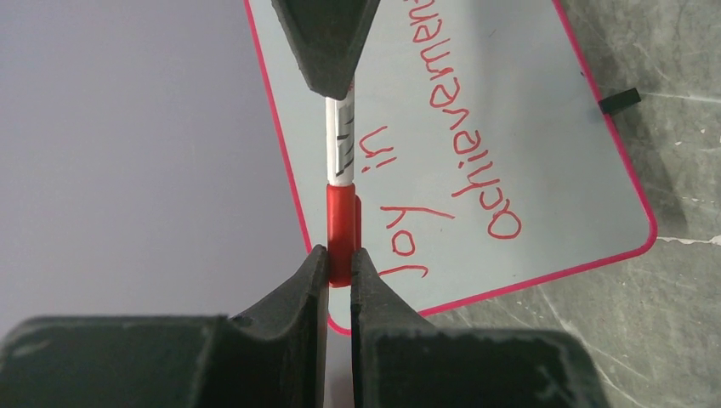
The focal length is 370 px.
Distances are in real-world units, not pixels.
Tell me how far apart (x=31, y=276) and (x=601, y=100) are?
727 millimetres

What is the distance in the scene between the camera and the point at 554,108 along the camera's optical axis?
0.336m

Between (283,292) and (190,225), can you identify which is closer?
(283,292)

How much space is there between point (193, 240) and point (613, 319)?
59.7 cm

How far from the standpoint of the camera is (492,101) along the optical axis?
0.344 m

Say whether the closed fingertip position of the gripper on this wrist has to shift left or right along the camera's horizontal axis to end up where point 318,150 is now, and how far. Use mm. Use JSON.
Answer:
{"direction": "left", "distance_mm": 34}

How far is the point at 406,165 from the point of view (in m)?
0.345

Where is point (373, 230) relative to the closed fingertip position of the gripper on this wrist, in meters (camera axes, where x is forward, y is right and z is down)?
(0.190, 0.019, 0.005)

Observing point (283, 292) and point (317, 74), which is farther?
point (317, 74)

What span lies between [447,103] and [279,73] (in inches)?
6.78

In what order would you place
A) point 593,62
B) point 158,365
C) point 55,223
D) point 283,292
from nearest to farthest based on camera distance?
point 158,365, point 283,292, point 593,62, point 55,223

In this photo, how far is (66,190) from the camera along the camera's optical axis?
0.526 meters

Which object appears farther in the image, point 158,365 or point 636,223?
point 636,223

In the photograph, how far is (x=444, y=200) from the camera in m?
0.336

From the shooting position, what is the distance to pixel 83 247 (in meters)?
0.540

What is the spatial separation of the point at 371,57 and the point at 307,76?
0.894 feet

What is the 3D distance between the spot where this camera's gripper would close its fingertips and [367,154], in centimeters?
21.3

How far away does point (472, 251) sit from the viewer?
325 mm

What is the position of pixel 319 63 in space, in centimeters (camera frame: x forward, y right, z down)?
(11.4, -1.3, -4.5)

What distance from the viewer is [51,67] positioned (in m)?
0.510

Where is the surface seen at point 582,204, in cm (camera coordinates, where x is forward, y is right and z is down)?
(32.0, 19.6, -0.2)

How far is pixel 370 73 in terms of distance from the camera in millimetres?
363

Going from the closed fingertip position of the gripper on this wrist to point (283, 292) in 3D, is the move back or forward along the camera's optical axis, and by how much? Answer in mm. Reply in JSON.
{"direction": "back", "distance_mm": 57}

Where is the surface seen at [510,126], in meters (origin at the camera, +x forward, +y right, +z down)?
(0.338, 0.140, -0.074)

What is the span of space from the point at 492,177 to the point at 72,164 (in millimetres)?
573

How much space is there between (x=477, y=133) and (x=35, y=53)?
59.7 centimetres

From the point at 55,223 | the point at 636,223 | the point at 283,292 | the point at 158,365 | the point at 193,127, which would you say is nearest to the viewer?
the point at 158,365
